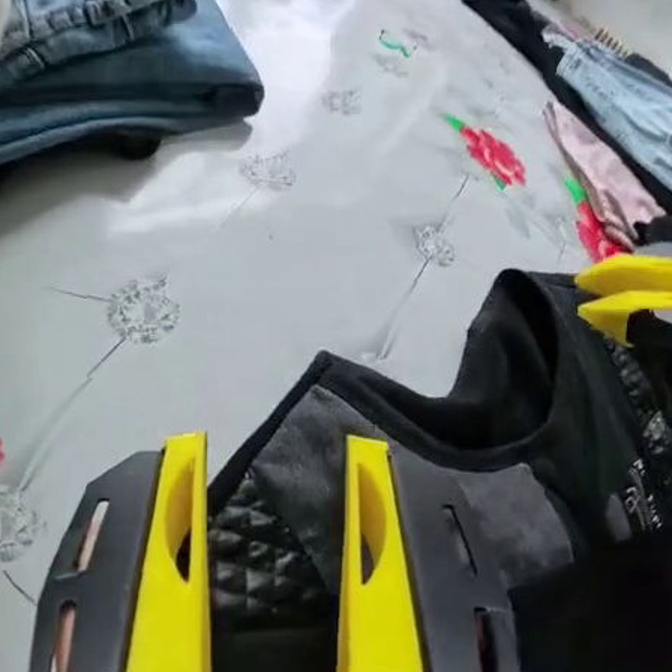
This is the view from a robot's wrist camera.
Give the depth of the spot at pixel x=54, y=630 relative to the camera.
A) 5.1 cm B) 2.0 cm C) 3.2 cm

A

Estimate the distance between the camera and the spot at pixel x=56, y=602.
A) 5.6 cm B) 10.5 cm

A

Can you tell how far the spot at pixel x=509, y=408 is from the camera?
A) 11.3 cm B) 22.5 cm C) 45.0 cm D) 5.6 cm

B

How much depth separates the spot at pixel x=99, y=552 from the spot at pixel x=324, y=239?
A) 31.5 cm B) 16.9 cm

B

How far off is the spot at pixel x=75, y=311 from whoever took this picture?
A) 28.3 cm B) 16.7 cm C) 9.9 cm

B

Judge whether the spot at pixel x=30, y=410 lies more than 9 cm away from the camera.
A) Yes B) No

A

